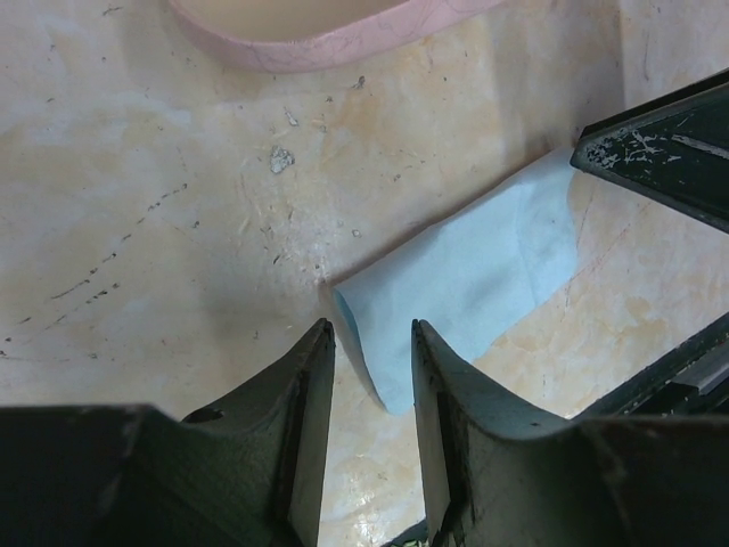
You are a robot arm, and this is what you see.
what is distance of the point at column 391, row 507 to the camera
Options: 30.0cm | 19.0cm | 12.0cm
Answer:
19.0cm
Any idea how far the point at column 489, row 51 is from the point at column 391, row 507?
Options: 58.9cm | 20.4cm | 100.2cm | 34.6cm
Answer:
20.4cm
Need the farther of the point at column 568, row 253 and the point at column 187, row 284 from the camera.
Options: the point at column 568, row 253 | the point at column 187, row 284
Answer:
the point at column 568, row 253
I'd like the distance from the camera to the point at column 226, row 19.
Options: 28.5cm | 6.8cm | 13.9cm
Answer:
13.9cm
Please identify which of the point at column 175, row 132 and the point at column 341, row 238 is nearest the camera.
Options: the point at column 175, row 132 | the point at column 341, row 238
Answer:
the point at column 175, row 132
